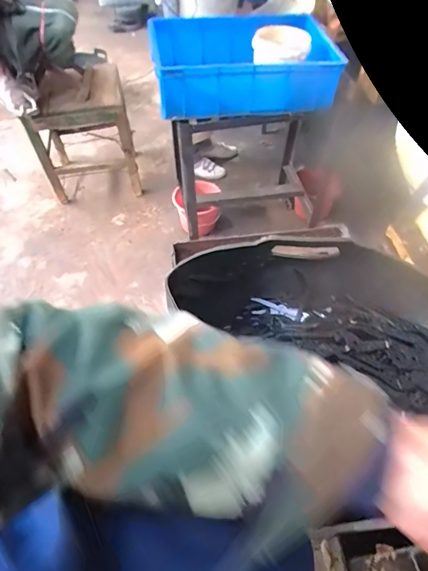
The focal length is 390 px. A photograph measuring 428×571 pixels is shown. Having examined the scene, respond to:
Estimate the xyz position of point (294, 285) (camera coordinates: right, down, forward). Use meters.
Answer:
(0.127, -0.001, 0.613)

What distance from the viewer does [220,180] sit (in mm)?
2162

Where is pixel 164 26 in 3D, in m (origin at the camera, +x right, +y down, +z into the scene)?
(-0.154, -0.799, 1.200)

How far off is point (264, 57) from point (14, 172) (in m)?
1.707

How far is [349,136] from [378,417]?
163.1 cm

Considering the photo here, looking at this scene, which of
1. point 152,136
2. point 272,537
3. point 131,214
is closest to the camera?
point 272,537

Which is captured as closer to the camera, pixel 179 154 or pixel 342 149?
pixel 179 154

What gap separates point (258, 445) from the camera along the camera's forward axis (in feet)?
0.603

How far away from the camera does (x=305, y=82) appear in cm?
109.5

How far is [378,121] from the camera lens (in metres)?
1.498

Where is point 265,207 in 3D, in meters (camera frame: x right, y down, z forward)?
(0.253, -0.382, 1.895)

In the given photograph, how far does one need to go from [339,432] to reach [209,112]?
110.5cm

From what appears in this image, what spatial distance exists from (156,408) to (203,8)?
1.456m

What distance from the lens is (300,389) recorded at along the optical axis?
0.628 feet

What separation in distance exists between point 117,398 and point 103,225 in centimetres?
189.3

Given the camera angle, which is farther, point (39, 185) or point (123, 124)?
point (39, 185)

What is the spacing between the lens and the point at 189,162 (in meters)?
1.279

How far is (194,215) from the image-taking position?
1.462 metres

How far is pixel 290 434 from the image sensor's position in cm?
17.9

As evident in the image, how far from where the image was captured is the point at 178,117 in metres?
1.112

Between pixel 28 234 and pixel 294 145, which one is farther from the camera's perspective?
pixel 28 234

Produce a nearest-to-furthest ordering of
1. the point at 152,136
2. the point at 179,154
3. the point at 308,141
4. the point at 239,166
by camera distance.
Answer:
the point at 179,154 → the point at 308,141 → the point at 239,166 → the point at 152,136

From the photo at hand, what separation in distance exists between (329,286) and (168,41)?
1061mm
